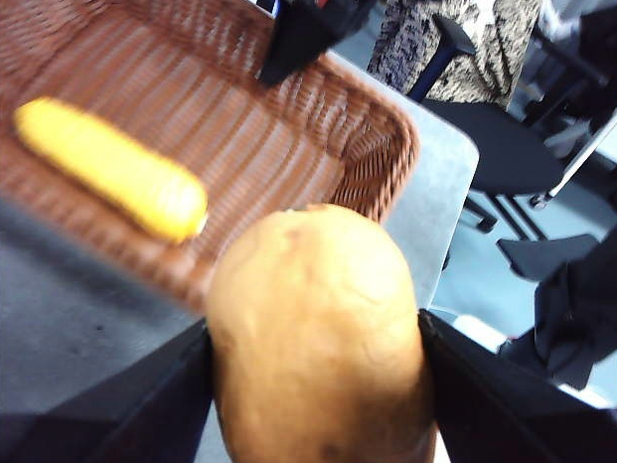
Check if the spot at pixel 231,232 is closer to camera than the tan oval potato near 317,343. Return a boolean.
False

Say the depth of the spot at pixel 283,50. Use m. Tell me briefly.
I'd estimate 0.351 meters.

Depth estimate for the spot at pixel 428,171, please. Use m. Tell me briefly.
The spot at pixel 428,171 sits about 0.666 meters away.

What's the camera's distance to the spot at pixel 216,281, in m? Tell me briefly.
The depth is 0.111 meters.

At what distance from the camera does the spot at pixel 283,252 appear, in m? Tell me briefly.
Estimated at 0.102 meters.

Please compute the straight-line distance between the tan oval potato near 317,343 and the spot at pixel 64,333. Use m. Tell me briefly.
About 0.341 meters apart.

